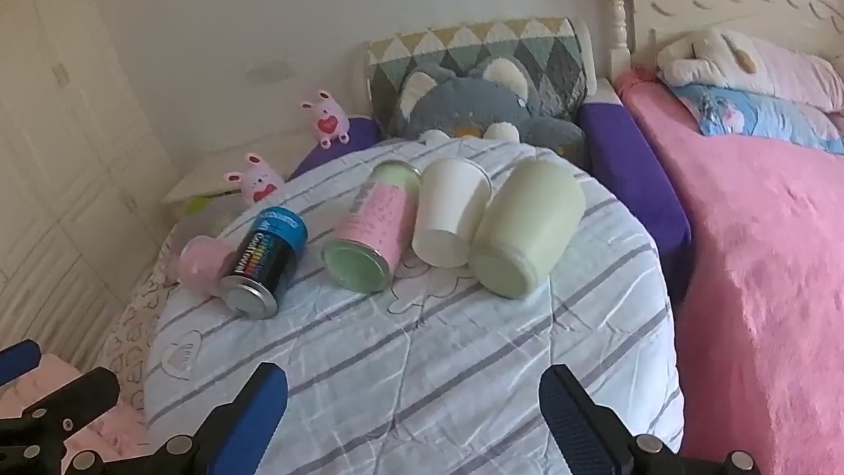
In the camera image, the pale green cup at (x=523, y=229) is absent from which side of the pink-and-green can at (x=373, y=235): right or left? Left
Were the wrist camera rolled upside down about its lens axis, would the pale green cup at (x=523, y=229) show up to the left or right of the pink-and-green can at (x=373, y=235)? Left
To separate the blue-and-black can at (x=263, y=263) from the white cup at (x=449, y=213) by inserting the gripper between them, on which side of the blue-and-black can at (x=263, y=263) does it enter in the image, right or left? Right
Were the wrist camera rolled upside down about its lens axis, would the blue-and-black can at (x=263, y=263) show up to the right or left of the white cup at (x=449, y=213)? Right
